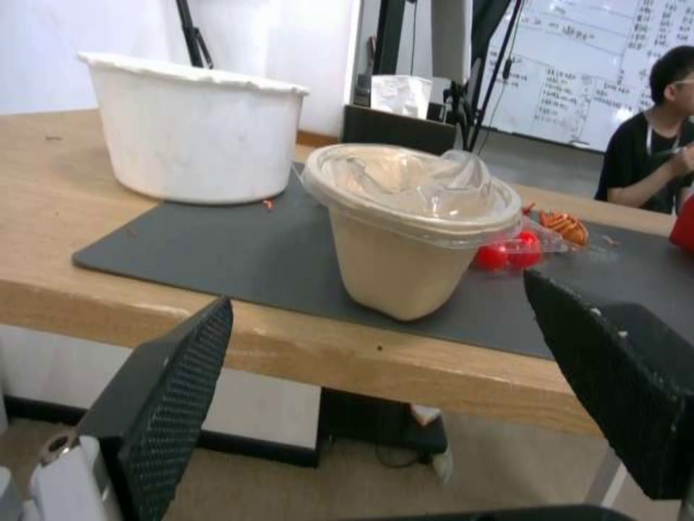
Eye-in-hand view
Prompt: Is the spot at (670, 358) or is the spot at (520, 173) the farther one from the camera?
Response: the spot at (520, 173)

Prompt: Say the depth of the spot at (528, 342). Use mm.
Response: 227 millimeters

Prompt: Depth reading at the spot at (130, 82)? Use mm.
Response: 288 millimeters

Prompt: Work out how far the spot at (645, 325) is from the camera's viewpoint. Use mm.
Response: 80 millimeters

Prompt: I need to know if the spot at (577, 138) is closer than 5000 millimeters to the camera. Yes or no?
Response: yes

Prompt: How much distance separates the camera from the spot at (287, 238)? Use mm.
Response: 305 millimeters

